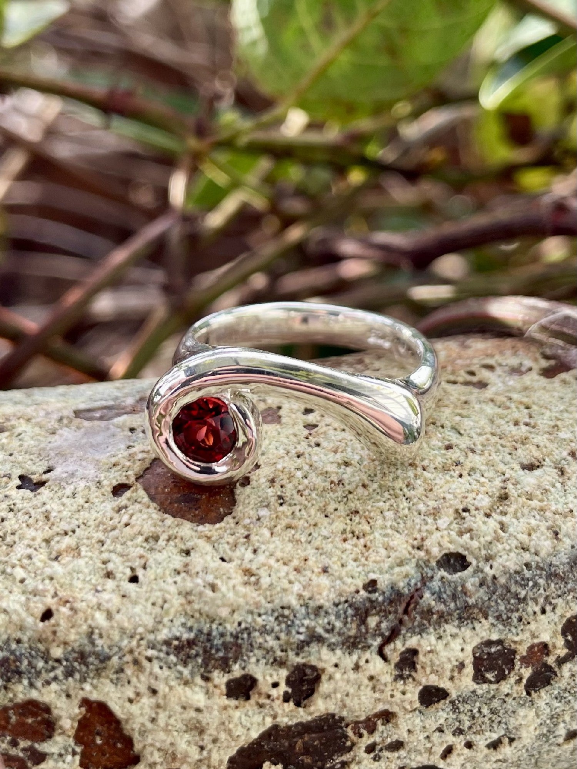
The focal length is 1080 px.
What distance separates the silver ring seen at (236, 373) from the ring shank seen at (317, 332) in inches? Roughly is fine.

around 1 in

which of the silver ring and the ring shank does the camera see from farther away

the ring shank

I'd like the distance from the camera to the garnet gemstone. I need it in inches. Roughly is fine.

around 3 in

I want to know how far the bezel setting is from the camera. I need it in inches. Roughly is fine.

around 3 in

